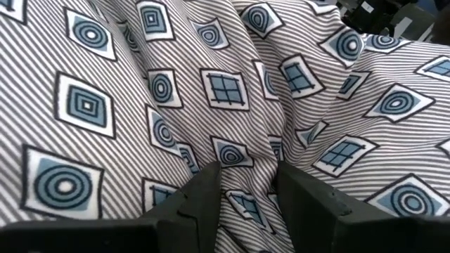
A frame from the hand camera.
> State the distance between the gripper fingertips and the cloth at pixel (158, 87). Give it in millimetres. Use a full sentence.
Right now, the cloth at pixel (158, 87) is 56 mm from the gripper tips.
